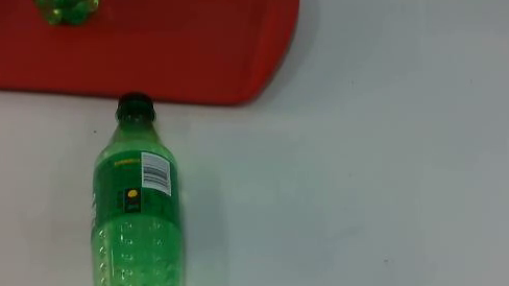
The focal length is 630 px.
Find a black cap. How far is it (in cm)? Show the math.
Position in the image: (134, 103)
Endpoints: (118, 106), (152, 106)
Size in pixels = 152 - 118 = 34 px
Physical size ≈ 2.8 cm
Depth = focal length · physical size / size in pixels = 630 · 2.8 / 34 = 51.9 cm
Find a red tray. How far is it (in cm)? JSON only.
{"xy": [192, 25], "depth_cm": 64.9}
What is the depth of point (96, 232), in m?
0.43
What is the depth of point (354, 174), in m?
0.52
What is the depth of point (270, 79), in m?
0.60
